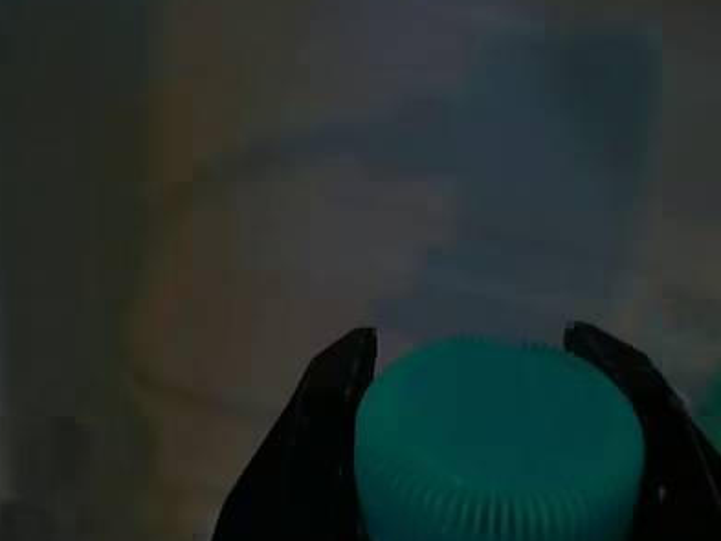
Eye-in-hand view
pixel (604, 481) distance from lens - 0.063m.
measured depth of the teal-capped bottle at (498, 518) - 0.059m.
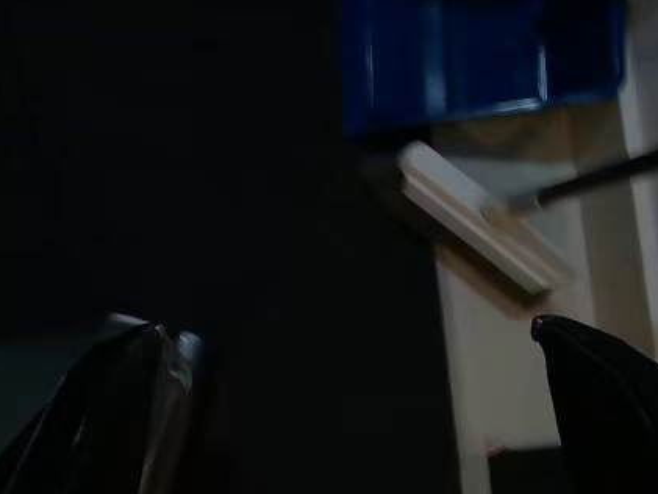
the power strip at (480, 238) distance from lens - 0.555m.
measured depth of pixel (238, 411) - 0.579m.
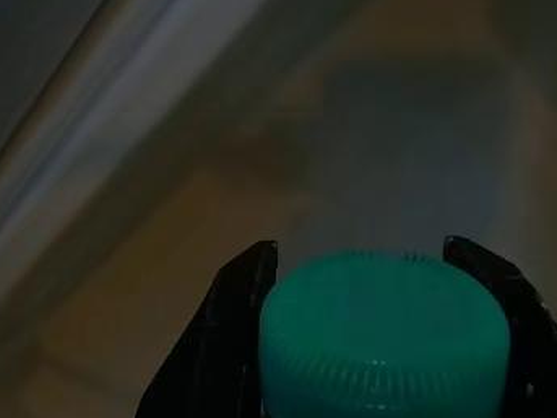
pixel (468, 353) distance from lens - 0.070m.
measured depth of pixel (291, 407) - 0.069m.
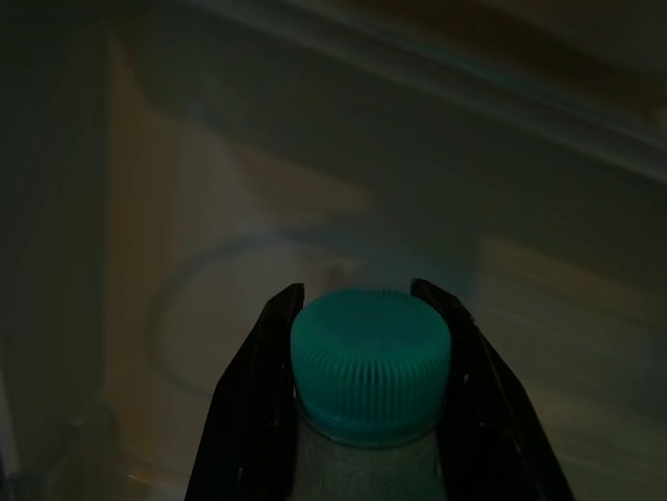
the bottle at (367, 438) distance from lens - 0.067m.
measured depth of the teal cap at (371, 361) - 0.067m.
